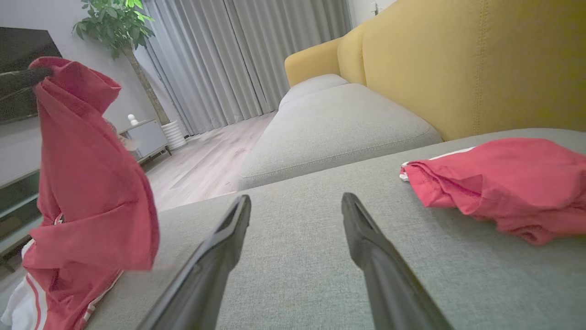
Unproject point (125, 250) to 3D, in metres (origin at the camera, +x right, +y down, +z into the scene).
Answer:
(-0.178, 0.071, 0.234)

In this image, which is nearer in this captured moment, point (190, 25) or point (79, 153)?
point (79, 153)

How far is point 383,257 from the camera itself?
72mm

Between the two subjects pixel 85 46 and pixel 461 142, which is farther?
pixel 85 46

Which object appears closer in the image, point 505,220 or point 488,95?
point 505,220

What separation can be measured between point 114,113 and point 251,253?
327.8 centimetres

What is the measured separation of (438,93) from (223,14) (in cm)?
354.7

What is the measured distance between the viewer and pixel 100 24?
7.879ft

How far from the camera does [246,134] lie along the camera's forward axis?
2697mm

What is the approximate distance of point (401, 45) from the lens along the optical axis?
0.727 metres

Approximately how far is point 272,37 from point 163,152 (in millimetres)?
2243

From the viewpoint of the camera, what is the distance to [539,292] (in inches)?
5.67

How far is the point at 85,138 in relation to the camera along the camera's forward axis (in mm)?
224

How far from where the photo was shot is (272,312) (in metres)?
0.188

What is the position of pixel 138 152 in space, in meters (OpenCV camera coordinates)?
(-1.688, -0.333, 2.420)

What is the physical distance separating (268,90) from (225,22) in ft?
3.512

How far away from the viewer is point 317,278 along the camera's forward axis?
203 mm

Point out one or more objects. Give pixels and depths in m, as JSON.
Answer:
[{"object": "garment", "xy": [86, 183], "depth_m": 0.227}, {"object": "potted plant", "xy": [119, 28], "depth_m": 2.494}]
